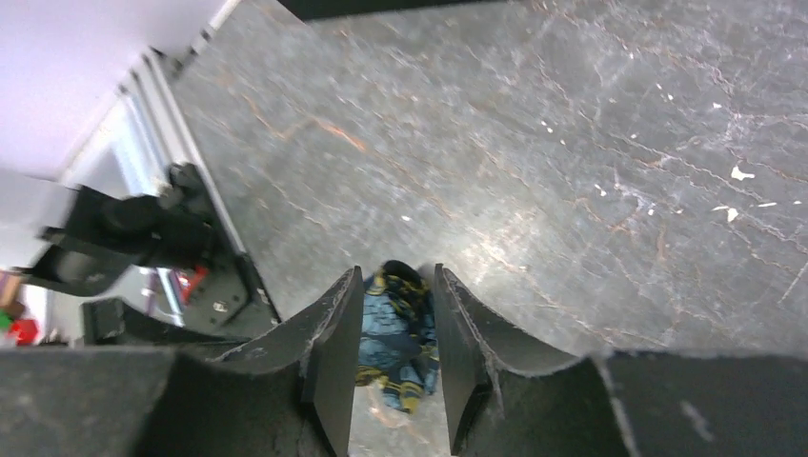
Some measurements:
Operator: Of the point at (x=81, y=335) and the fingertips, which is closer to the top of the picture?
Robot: the fingertips
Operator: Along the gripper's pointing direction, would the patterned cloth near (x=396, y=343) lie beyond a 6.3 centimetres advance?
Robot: no
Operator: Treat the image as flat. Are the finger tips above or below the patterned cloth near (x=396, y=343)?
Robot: above
